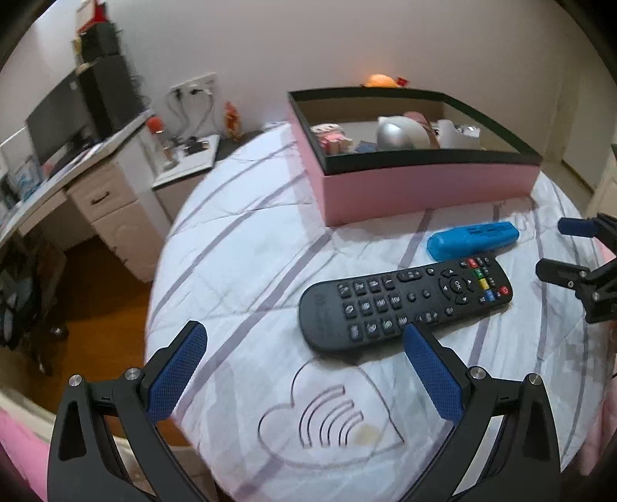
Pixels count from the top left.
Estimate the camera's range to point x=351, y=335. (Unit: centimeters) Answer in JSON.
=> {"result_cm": 11.2}
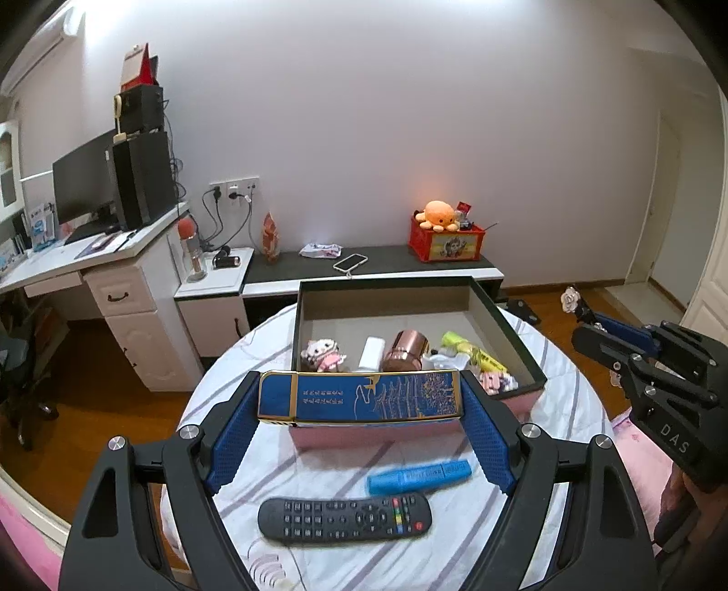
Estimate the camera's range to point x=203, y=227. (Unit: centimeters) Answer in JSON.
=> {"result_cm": 120.2}
